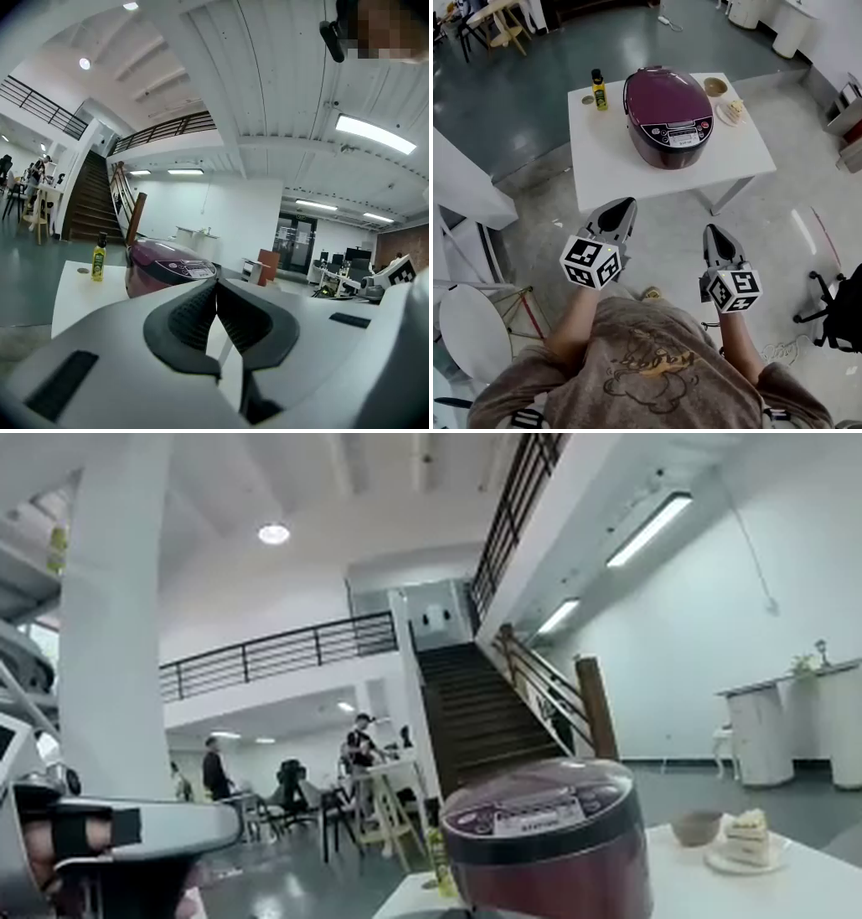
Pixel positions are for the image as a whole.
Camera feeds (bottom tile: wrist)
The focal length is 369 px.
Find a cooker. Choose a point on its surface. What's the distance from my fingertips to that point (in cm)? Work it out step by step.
Where the fingertips would meet: pixel (455, 903), depth ≈ 10.7 cm
Cooker: pixel (544, 841), depth ≈ 33.5 cm
Ahead = object depth - fingertip depth = 33.5 - 10.7 = 22.8 cm
Right of the fingertips ≈ 6.9 cm
Down from the fingertips ≈ 5.2 cm
Total distance = sqrt(ahead^2 + right^2 + down^2) = sqrt(22.8^2 + 6.9^2 + 5.2^2) = 24.4 cm
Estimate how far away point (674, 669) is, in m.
3.691
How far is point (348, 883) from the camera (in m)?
2.506
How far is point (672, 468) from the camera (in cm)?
241.1
